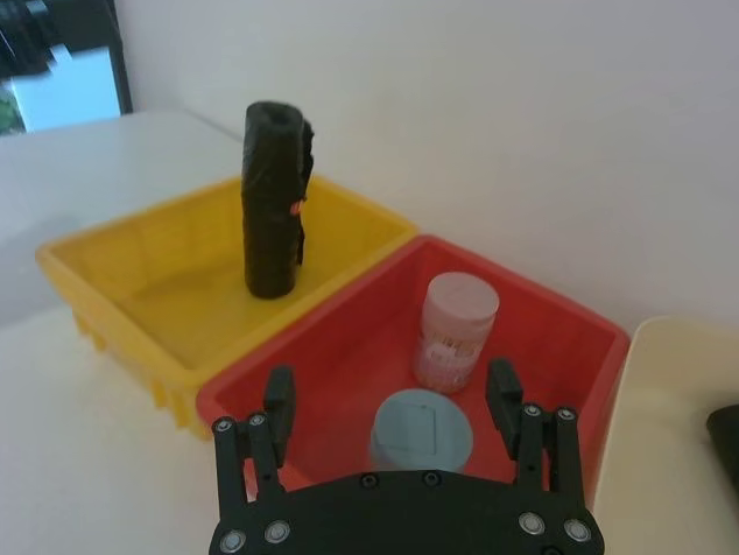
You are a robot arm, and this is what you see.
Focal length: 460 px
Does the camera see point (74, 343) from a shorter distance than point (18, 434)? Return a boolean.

False

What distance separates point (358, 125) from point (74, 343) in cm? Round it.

35 centimetres.

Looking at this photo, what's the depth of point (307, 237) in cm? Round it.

47 centimetres.

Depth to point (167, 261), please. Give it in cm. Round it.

40 centimetres.

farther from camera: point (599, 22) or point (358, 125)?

Point (358, 125).

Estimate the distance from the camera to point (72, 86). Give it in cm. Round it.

80 centimetres.

